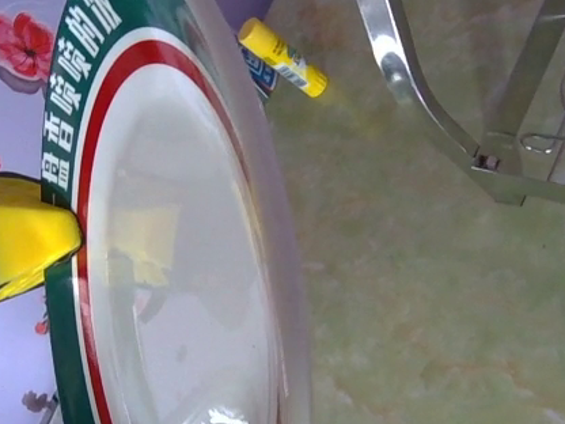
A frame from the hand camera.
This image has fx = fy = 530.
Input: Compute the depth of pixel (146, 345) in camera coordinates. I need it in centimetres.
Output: Pixel (146, 345) is at a depth of 19.7 cm.
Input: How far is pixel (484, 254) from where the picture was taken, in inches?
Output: Pixel (484, 254) sits 14.2 in from the camera.
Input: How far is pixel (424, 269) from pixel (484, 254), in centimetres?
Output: A straight line from pixel (424, 269) to pixel (484, 254) would be 4.6 cm long.
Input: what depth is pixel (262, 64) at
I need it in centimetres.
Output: Seen from the camera, pixel (262, 64) lies at a depth of 62.3 cm.
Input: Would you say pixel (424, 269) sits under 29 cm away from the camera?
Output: No
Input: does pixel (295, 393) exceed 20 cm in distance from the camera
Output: No
